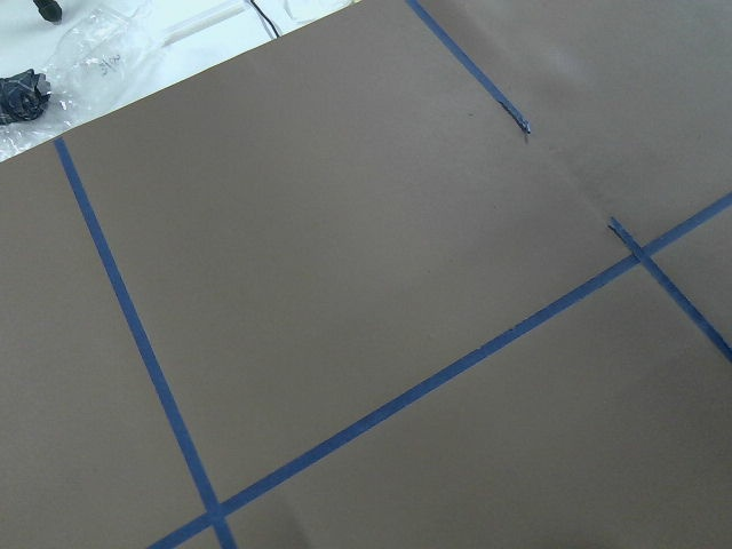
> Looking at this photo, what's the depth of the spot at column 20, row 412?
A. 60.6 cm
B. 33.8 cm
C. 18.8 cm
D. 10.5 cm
B. 33.8 cm
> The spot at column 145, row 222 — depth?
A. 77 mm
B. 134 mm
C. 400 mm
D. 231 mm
C. 400 mm
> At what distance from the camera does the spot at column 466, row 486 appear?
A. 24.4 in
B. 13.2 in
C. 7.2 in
B. 13.2 in
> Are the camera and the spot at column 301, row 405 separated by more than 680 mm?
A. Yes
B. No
B. No
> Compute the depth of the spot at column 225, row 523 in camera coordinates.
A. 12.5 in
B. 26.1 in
A. 12.5 in
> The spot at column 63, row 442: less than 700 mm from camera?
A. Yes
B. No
A. Yes
